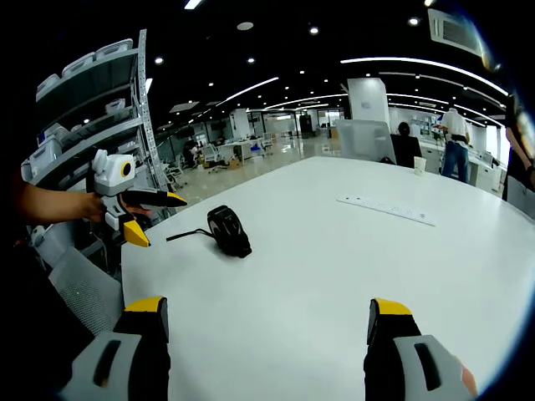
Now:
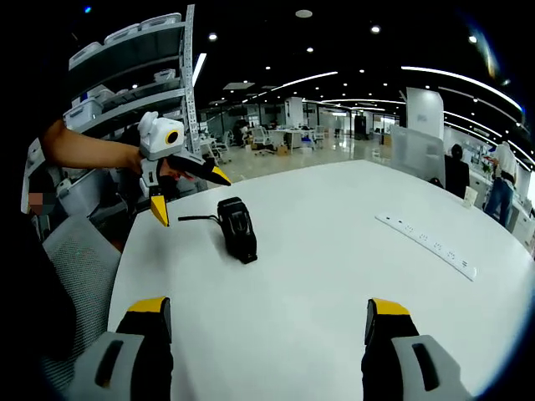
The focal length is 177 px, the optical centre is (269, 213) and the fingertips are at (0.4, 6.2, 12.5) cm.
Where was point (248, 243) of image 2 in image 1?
[241, 240]
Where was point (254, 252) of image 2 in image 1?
[248, 246]
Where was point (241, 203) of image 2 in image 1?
[228, 209]
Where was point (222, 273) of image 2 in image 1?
[222, 274]
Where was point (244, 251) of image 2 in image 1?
[239, 247]
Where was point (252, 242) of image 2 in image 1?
[245, 239]
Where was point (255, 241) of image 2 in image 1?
[247, 238]
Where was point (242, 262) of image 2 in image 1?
[240, 257]
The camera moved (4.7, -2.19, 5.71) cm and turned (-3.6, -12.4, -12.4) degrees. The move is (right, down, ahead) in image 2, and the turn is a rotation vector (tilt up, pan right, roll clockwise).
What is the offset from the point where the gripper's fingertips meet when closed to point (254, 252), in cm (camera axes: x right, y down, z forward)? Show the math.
Same point in image 1: (248, 246)
Lens distortion: small
Without the rotation = (248, 246) rotated by (3.6, 12.4, 12.4) degrees = (281, 233)
Shift in x = 281 - 254 = 27 px
Pixels from centre = 281 - 269 = 12 px
Depth = (focal length · move right - pixels from centre · move ahead) / shift = (177 · 4.7 - 12 · 5.71) / 27 = (831.9 - 68.52) / 27 = 763.38 / 27 = 28.3 cm
Right of the camera ≈ -2.5 cm
Down from the camera ≈ 6.4 cm
Offset = (right, down, depth) - fingertips = (-2.5, 6.4, 28.3) - (0.4, 6.2, 12.5) = (-2.9, 0.2, 15.8) cm
Between the fingers? no
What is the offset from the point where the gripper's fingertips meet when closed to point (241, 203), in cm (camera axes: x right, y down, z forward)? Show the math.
Same point in image 1: (228, 209)
Lens distortion: small
Without the rotation = (228, 209) rotated by (3.6, 12.4, 12.4) degrees = (270, 194)
Shift in x = 270 - 241 = 29 px
Pixels from centre = 270 - 269 = 1 px
Depth = (focal length · move right - pixels from centre · move ahead) / shift = (177 · 4.7 - 1 · 5.71) / 29 = (831.9 - 5.71) / 29 = 826.19 / 29 = 28.5 cm
Right of the camera = (x - centre x) · depth / focal length = (241 - 269) · 28.5 / 177 = -4.5 cm
Down from the camera = (y - centre y) · depth / focal length = (203 - 213) · 28.5 / 177 = -1.6 cm
Offset = (right, down, depth) - fingertips = (-4.5, -1.6, 28.5) - (0.4, 6.2, 12.5) = (-4.9, -7.8, 16.0) cm
Between the fingers? no
